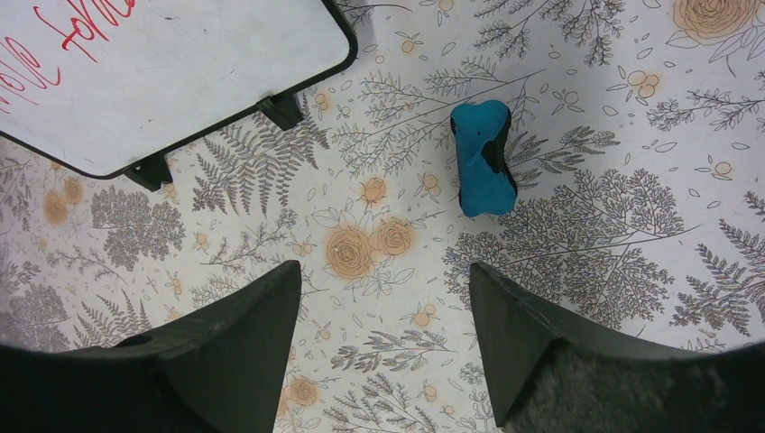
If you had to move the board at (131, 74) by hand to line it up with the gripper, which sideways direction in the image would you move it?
Right
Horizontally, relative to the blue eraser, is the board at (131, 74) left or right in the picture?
Left
